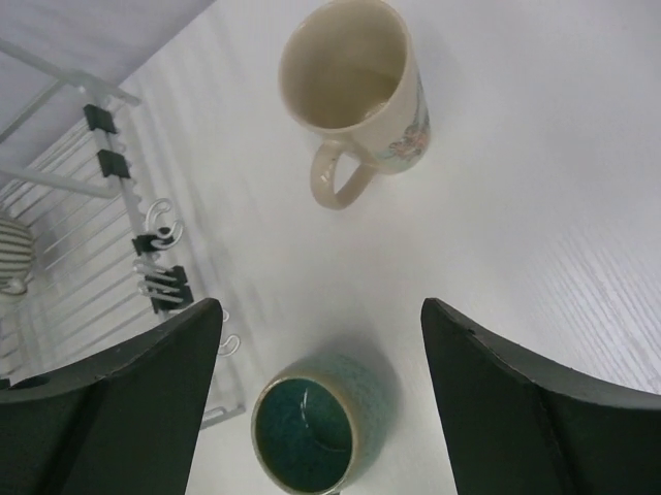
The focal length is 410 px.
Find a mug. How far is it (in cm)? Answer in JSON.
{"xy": [349, 77], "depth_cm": 32.8}
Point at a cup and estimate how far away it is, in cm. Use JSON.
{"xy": [17, 242], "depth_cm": 49.0}
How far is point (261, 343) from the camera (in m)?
0.425
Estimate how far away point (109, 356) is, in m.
0.090
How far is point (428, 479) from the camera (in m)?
0.347
